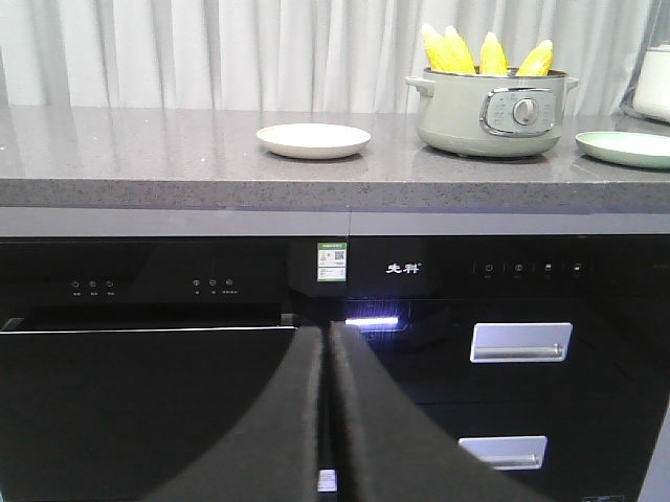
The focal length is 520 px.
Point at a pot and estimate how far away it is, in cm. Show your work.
Position in the image: (489, 115)
Opposite edges: (491, 156), (492, 75)
Apparent size = √((492 - 491)² + (156 - 75)²) = 81 px
Physical size ≈ 12.4 cm
Distance = focal length × physical size / apparent size = 520 × 12.4 / 81 = 79.6 cm
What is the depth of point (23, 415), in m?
0.838
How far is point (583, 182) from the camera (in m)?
0.752
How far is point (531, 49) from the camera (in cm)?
130.5
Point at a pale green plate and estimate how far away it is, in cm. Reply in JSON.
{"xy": [597, 146], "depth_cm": 84.7}
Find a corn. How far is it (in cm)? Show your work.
Position in the image: (536, 65)
Opposite edges: (528, 54), (549, 68)
Apparent size = √((549 - 528)² + (68 - 54)²) = 25 px
Physical size ≈ 4.3 cm
Distance = focal length × physical size / apparent size = 520 × 4.3 / 25 = 89.4 cm
